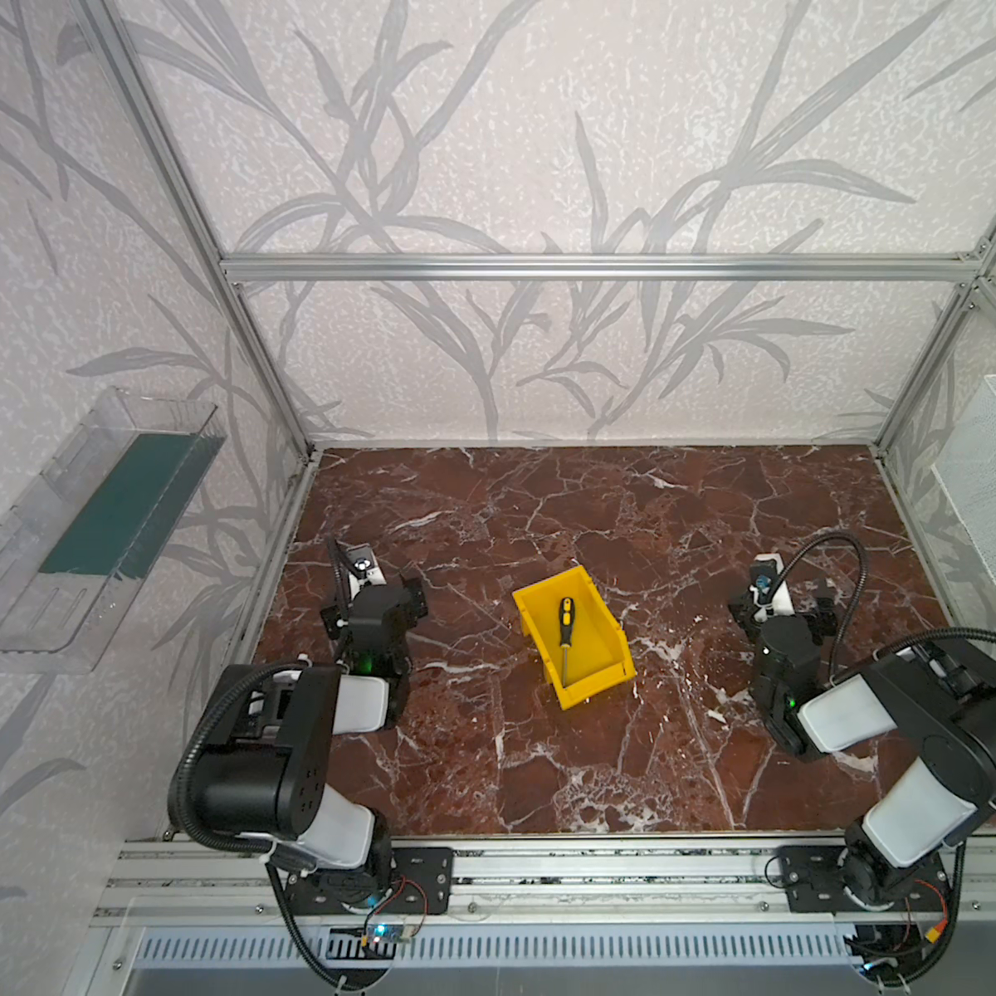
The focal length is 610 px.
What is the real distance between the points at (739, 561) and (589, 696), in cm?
36.3
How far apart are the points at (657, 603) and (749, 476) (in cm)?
35.2
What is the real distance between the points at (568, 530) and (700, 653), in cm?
31.3
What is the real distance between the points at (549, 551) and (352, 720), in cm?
52.1
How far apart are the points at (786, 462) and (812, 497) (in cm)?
9.0
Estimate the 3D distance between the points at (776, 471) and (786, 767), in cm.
56.5
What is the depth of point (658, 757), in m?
0.852
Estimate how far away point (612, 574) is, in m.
1.047
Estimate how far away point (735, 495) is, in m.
1.160
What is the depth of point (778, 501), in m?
1.156
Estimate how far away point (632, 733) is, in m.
0.874
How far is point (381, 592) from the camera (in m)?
0.751
